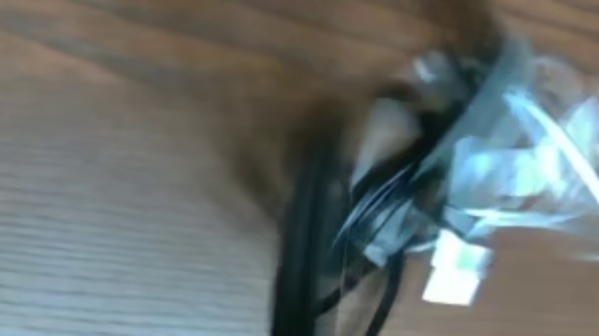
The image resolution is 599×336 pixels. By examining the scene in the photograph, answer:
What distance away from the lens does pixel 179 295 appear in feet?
0.789

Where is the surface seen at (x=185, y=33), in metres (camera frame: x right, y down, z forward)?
(-0.041, -0.048, 0.231)

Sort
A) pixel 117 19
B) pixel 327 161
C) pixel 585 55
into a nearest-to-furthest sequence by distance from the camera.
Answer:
pixel 117 19 → pixel 327 161 → pixel 585 55

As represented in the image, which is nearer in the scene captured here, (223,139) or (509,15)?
(223,139)

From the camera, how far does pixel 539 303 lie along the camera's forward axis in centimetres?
27.6

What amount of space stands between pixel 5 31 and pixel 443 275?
187mm

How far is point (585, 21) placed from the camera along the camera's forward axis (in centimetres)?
26.7

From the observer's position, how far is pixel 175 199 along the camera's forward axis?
236 millimetres

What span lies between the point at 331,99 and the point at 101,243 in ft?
0.327

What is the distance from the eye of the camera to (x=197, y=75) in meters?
0.233

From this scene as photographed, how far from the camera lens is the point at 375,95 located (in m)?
0.250

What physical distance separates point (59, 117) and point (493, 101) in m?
0.165

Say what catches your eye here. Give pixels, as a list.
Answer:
- black cable (297, 299)
- white cable (517, 165)

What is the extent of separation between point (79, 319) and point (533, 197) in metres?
0.185

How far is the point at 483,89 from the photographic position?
0.259 meters

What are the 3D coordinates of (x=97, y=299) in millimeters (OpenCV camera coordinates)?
(-74, 48, 233)

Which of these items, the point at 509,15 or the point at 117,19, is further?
the point at 509,15

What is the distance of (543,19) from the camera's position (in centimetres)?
26.3
